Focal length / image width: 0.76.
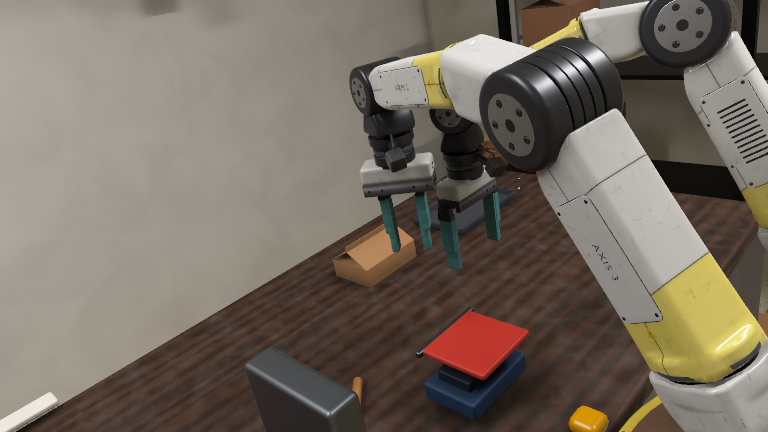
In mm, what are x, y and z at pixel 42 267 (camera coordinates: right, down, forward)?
(-1425, 215, 2443)

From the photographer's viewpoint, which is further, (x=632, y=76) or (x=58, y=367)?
(x=58, y=367)

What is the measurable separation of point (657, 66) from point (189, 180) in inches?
85.66

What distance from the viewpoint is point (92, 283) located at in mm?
2601

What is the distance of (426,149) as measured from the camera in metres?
4.090

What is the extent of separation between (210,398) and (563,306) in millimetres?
751

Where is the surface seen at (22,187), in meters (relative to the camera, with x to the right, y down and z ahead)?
(-1.446, -0.114, 2.342)

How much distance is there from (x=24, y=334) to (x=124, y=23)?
1.377 meters

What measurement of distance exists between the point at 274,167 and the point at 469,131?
2.364 meters

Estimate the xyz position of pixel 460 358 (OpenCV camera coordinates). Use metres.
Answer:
(0.126, 0.235, 0.964)

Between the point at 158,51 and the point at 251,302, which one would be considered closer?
the point at 251,302

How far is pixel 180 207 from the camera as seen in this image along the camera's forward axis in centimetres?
284.2

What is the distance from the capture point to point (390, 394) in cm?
108.8

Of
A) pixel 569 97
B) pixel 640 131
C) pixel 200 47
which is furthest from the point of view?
pixel 640 131

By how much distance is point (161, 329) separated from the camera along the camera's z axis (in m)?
2.875

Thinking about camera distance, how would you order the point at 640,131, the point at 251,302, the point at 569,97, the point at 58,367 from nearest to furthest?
the point at 569,97 → the point at 251,302 → the point at 58,367 → the point at 640,131

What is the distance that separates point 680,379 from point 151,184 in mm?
2596

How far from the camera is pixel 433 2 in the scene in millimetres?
3766

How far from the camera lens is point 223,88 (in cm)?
290.2

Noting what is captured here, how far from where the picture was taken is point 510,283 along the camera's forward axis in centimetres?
135.9

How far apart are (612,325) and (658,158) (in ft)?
7.649

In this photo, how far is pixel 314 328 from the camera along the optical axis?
133.3 centimetres

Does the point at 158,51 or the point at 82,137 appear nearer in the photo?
the point at 82,137
